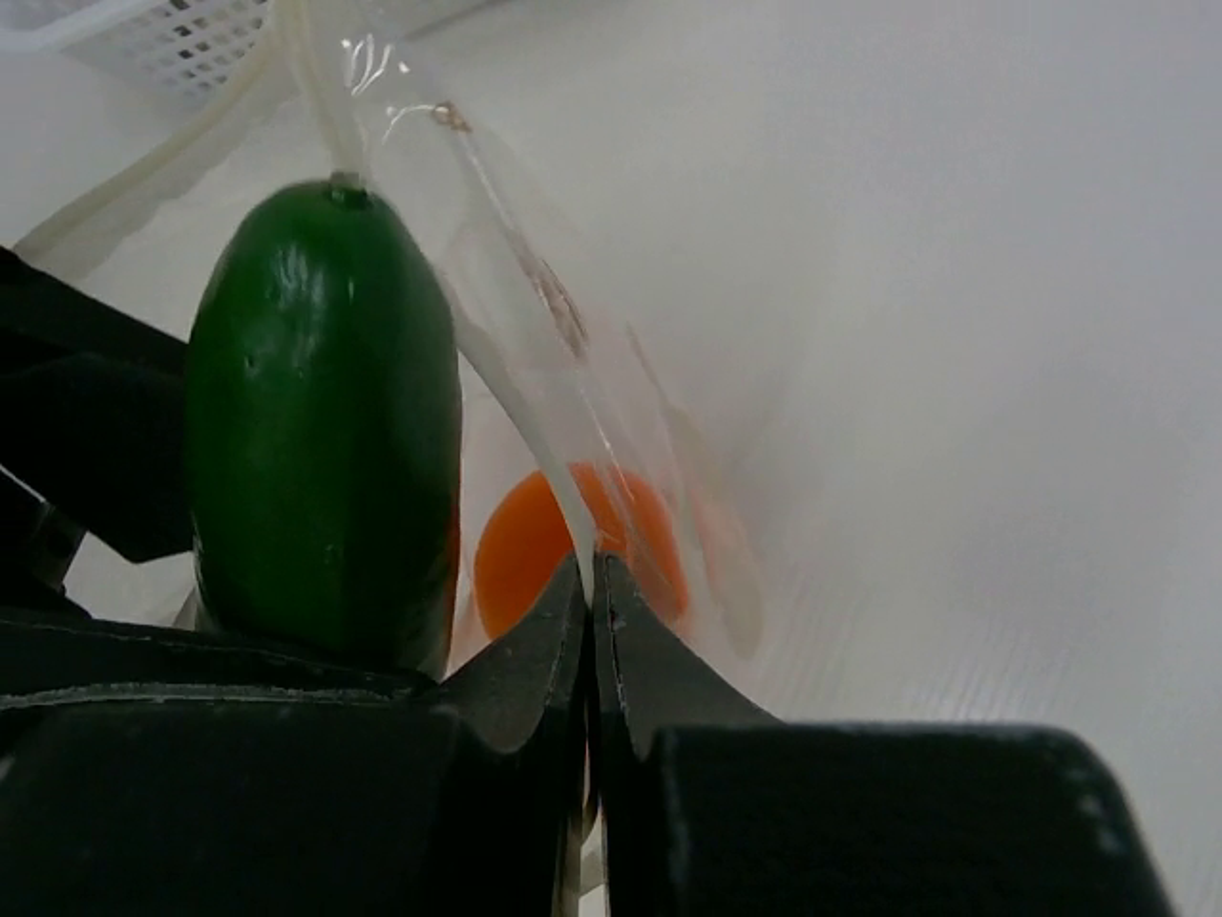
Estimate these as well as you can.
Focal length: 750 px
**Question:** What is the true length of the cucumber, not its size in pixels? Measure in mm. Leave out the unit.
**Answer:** 63

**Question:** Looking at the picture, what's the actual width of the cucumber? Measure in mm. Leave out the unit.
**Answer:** 36

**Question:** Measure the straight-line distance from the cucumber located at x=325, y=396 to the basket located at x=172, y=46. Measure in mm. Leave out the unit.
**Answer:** 382

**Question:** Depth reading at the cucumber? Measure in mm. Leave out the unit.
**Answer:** 89

